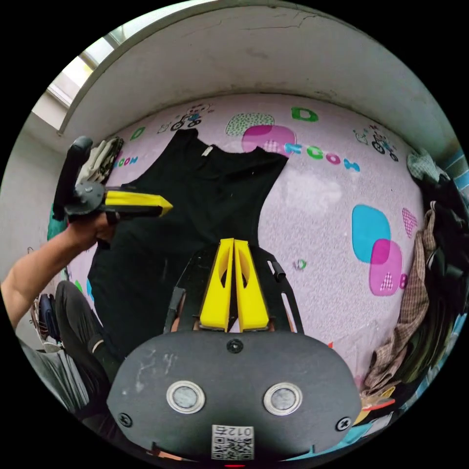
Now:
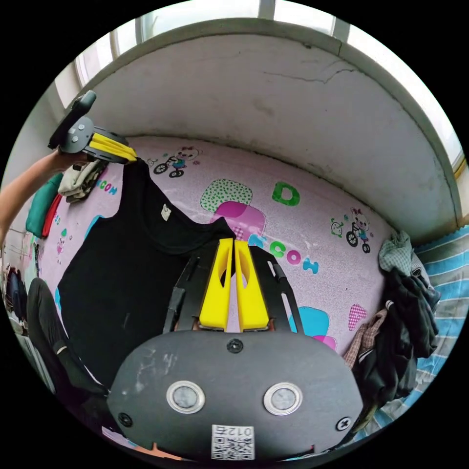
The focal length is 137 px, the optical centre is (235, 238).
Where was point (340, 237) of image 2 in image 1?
[367, 145]
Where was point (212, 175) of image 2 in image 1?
[229, 114]
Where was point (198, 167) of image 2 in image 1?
[214, 113]
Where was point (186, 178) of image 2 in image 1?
[205, 122]
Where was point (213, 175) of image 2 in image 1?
[231, 113]
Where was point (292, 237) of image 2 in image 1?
[324, 143]
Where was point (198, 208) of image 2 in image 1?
[225, 138]
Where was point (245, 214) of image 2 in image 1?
[273, 131]
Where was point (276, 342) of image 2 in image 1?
on the gripper
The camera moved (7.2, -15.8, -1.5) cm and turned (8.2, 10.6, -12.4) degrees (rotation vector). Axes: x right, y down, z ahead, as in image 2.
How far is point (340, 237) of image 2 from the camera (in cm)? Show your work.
Same point in image 1: (367, 145)
Lens distortion: too large to triangulate
Estimated depth ≈ 37.1 cm
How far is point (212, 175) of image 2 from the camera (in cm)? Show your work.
Same point in image 1: (229, 114)
Lens distortion: too large to triangulate
Estimated depth ≈ 41.8 cm
